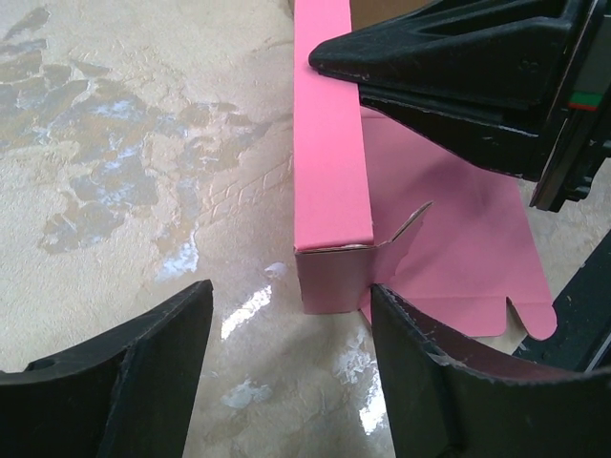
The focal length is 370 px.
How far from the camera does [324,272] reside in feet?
0.398

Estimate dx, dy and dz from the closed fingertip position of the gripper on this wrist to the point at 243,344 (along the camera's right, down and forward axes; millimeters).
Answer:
(-22, 27, 20)

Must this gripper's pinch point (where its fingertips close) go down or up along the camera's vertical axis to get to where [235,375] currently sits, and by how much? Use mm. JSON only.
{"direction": "down", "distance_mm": 38}

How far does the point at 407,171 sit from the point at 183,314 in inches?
6.16

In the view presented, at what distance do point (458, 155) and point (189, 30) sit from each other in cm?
20.6

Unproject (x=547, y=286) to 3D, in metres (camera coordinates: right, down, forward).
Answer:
(0.128, 0.030, 0.200)

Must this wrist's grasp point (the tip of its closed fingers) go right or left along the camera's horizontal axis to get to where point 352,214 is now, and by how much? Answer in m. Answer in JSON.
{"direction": "right", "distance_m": 0.020}

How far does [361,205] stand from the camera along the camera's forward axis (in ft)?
0.355

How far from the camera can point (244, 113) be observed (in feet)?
0.733

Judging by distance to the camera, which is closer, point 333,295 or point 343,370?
point 333,295

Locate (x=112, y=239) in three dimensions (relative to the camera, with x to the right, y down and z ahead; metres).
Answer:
(-0.097, 0.004, 0.179)

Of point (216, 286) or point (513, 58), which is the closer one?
point (513, 58)

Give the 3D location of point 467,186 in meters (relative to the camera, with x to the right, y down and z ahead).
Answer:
(0.093, -0.027, 0.222)

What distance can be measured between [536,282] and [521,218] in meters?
0.040

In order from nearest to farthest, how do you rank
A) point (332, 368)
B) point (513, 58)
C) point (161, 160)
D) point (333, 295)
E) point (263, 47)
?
point (513, 58), point (333, 295), point (332, 368), point (161, 160), point (263, 47)

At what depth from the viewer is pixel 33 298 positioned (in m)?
0.163

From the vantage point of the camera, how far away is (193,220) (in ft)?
0.622

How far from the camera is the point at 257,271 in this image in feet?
0.602

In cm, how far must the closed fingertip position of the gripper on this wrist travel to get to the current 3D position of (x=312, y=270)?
3.2

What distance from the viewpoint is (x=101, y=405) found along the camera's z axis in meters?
0.070

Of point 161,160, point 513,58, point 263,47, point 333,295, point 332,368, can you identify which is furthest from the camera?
point 263,47

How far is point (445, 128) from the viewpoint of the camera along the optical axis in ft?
0.413

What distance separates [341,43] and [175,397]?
128 millimetres

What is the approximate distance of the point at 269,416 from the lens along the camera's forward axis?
0.158 metres

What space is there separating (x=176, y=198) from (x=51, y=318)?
0.077 meters
